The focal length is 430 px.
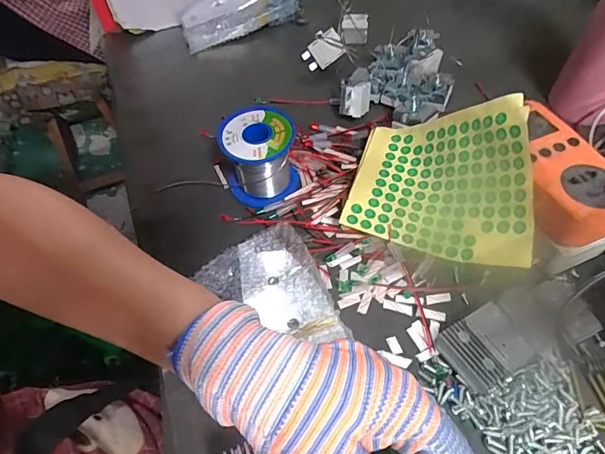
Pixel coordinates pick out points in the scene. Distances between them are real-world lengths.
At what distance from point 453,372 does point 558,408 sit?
0.067 metres

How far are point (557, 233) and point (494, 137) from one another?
8.7 centimetres

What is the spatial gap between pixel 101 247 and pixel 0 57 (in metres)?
1.153

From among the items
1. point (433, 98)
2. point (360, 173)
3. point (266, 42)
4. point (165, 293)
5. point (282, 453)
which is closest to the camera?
point (282, 453)

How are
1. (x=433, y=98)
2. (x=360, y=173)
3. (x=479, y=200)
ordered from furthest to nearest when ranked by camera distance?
(x=433, y=98), (x=360, y=173), (x=479, y=200)

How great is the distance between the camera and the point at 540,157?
327 millimetres

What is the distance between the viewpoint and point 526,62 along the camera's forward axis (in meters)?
0.548

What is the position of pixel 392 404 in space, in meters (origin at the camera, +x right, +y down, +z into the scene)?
(0.037, 0.073, 0.176)

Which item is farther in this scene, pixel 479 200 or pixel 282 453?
pixel 479 200

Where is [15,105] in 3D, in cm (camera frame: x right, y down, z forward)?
(-68.8, -29.2, 103.0)

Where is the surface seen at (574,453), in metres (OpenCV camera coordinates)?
(0.170, 0.142, 0.268)

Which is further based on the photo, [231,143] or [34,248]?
[231,143]

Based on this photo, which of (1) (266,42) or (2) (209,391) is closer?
(2) (209,391)

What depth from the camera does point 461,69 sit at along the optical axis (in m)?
0.501

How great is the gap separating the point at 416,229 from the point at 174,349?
0.767ft

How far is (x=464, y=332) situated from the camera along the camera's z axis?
0.304 meters

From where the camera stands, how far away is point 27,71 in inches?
40.46

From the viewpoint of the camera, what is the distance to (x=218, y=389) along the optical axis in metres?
0.182

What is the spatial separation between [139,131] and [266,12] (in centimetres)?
22.1

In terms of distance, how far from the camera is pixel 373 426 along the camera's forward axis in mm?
175

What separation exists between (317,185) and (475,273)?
159 mm

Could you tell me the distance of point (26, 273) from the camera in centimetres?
25.2

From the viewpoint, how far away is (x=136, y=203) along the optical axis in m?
0.411
